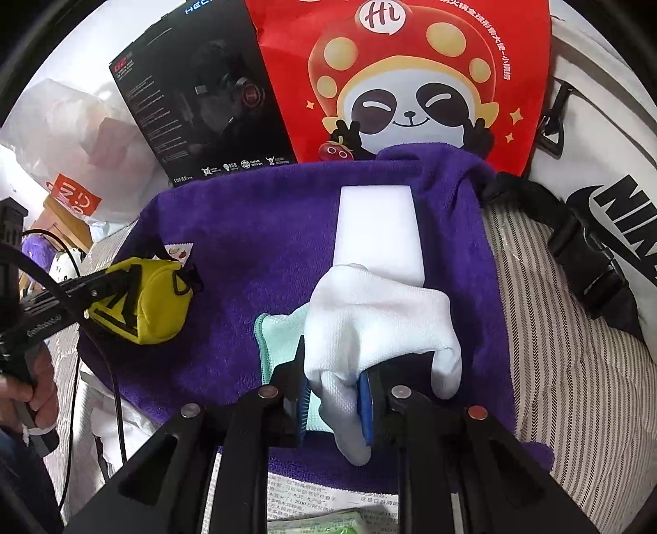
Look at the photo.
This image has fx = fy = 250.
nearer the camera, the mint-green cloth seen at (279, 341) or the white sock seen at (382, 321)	the white sock
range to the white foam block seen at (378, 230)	14.5 cm
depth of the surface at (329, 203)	20.1 cm
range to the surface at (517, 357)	12.3 cm
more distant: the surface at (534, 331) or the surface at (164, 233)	the surface at (164, 233)
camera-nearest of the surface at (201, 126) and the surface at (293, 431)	the surface at (293, 431)
